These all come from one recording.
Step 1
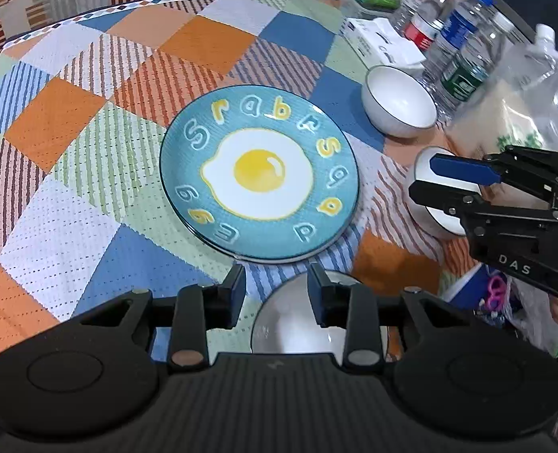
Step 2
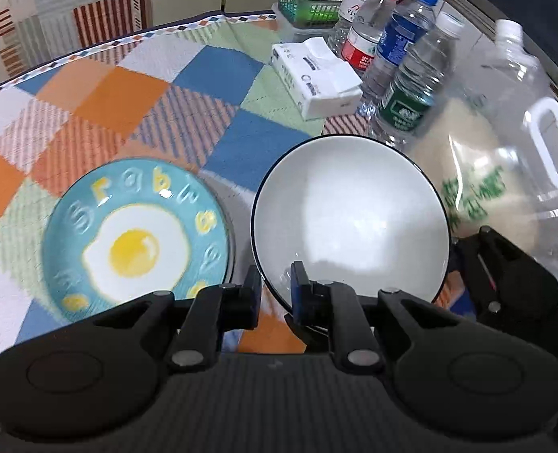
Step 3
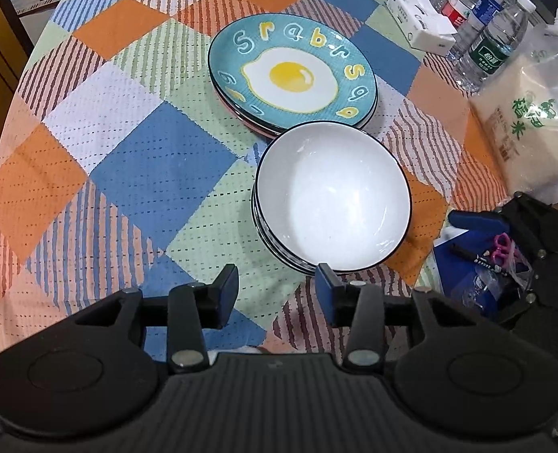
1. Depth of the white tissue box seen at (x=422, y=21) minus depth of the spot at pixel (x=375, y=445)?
about 36.5 centimeters
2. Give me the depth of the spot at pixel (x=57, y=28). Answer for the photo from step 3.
about 31.1 centimeters
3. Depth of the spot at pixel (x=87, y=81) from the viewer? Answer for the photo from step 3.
about 29.9 centimeters
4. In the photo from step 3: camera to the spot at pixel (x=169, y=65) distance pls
about 32.9 centimeters
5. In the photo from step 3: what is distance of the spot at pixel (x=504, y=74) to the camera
about 32.9 centimeters
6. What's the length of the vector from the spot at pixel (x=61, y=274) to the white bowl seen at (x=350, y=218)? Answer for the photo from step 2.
about 27.8 centimeters
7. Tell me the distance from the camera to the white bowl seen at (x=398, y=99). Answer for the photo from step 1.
about 40.1 centimeters
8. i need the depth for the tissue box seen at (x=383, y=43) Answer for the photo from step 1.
about 41.9 centimeters
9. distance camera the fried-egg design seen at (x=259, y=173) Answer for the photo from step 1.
about 30.6 centimeters
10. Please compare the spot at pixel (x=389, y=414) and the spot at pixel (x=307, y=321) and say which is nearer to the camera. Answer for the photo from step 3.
the spot at pixel (x=389, y=414)
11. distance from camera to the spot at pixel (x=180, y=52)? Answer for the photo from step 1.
about 37.9 centimeters
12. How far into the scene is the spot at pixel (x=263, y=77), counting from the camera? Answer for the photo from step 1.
about 39.5 centimeters
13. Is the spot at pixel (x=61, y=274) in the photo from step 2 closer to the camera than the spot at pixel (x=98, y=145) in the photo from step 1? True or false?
true
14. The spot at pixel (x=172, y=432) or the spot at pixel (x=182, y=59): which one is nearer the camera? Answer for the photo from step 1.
the spot at pixel (x=172, y=432)
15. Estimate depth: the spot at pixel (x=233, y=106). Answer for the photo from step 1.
about 31.7 centimeters
